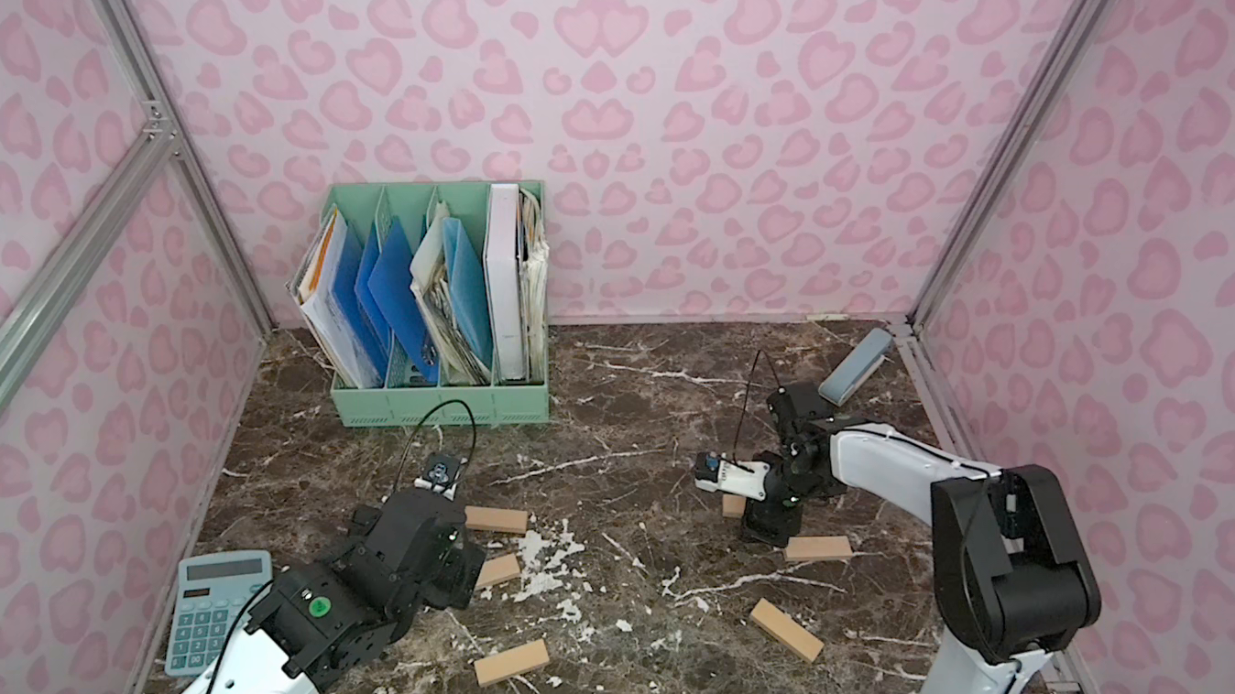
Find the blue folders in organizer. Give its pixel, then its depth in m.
(381, 301), 1.008 m
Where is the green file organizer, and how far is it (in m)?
(418, 303), 0.972 m
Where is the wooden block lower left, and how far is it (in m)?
(531, 656), 0.858 m
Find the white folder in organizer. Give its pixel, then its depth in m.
(504, 275), 0.961 m
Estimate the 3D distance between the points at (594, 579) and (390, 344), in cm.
47.8
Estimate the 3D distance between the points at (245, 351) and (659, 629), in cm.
85.9
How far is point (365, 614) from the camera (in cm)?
50.7
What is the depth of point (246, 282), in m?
1.167
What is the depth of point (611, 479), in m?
1.031
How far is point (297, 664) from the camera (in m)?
0.474
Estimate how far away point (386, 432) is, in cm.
109.0
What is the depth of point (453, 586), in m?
0.673
